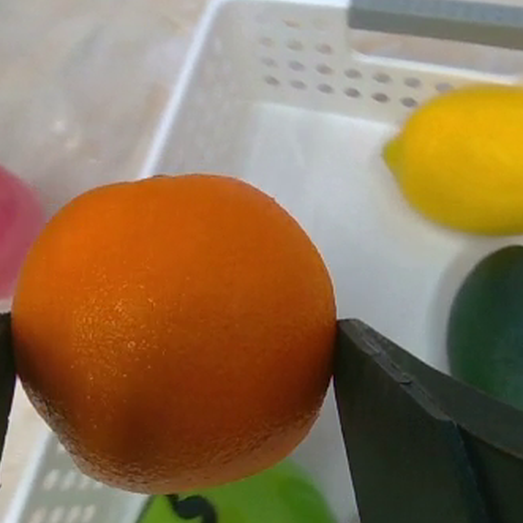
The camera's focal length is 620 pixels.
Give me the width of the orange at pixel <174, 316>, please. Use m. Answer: About 0.068 metres.
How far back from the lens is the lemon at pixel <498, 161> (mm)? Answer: About 255 millimetres.
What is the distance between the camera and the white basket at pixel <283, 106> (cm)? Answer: About 35.5 centimetres.
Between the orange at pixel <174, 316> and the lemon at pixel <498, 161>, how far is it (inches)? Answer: About 7.7 inches.
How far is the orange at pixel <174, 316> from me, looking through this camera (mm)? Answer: About 117 millimetres.
